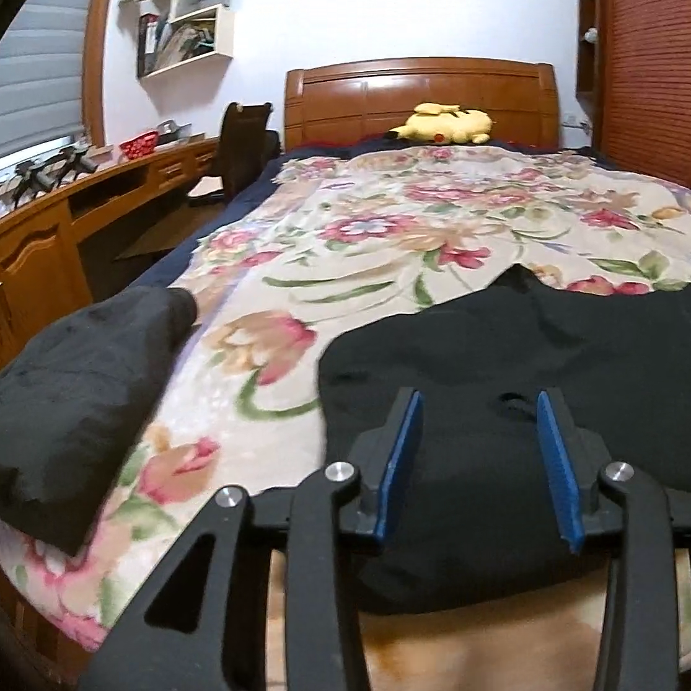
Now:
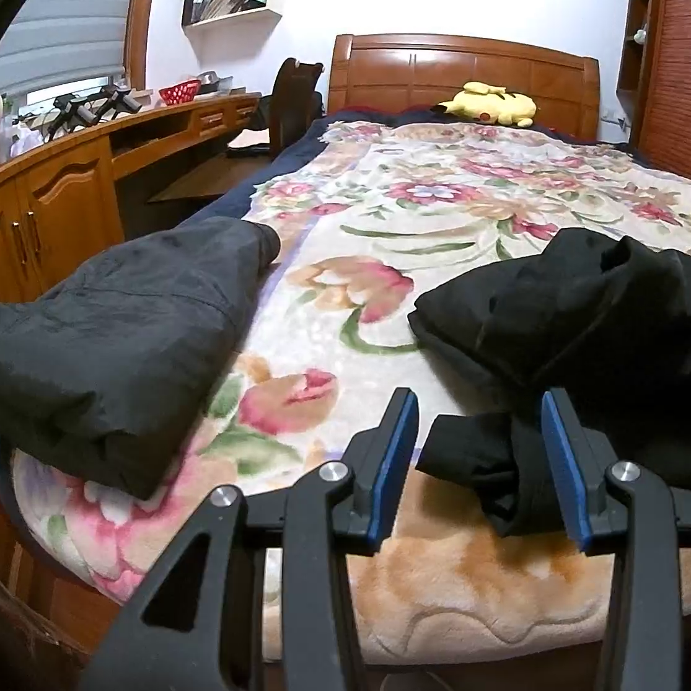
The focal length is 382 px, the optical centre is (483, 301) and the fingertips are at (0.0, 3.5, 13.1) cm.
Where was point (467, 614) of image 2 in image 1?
out of view
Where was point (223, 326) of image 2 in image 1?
[128, 400]
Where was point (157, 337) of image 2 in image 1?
[68, 416]
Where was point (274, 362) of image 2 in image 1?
[175, 432]
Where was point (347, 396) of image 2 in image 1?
[225, 467]
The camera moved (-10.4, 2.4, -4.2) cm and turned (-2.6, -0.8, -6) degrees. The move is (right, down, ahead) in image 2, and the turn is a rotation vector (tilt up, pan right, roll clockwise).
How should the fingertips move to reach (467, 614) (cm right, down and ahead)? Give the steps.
Same point in image 1: out of view, so can't triangulate
Depth ≈ 14.8 cm
Right of the camera ≈ -0.8 cm
Down from the camera ≈ 16.3 cm
Offset = (right, down, depth) - fingertips = (-0.8, 16.3, 14.8) - (0.0, 3.5, 13.1) = (-0.8, 12.8, 1.7) cm
Between the fingers? no
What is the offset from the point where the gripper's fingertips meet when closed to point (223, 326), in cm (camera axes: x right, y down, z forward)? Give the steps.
Same point in image 1: (128, 400)
Lens distortion: too large to triangulate
Depth ≈ 27.0 cm
Right of the camera ≈ -22.2 cm
Down from the camera ≈ 2.2 cm
Offset = (right, down, depth) - fingertips = (-22.2, 2.2, 27.0) - (0.0, 3.5, 13.1) = (-22.2, -1.3, 13.9) cm
Between the fingers? no
